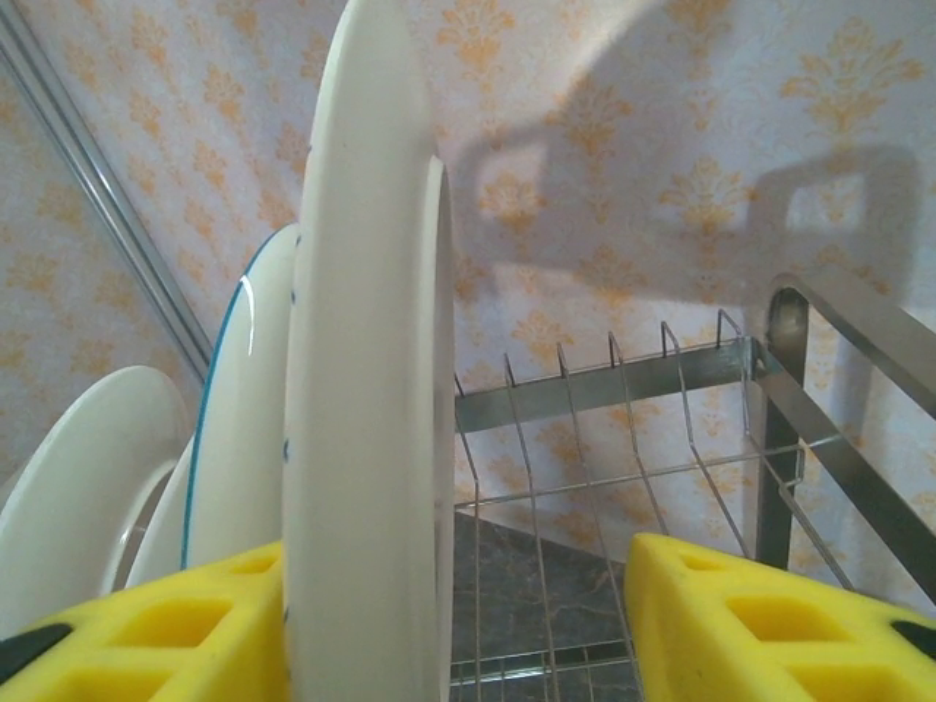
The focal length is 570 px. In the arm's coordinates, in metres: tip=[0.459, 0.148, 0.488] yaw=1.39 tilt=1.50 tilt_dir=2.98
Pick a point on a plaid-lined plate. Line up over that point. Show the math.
Plaid-lined plate: at (366, 337)
Spot straight below the gripper: (476, 561)
Error right in the image ≈ -0.004 m
Error up in the image ≈ -0.003 m
Image right, in the arm's axes = (cos(yaw), sin(yaw)) = (cos(1.39), sin(1.39)) = (0.180, 0.984)
Image up, in the arm's axes = (-sin(yaw), cos(yaw)) = (-0.984, 0.180)
Move = error right × image right + error up × image up = -0.004 × (0.180, 0.984) + (-0.003) × (-0.984, 0.180) = (0.002, -0.004) m
Target = tip + move = (0.459, 0.148) + (0.002, -0.004) = (0.461, 0.144) m
Length of the move = √(0.002² + (-0.004)²) = 0.004 m
Lined up before the move (within 0.02 m)? 0.004 < 0.02, so yes
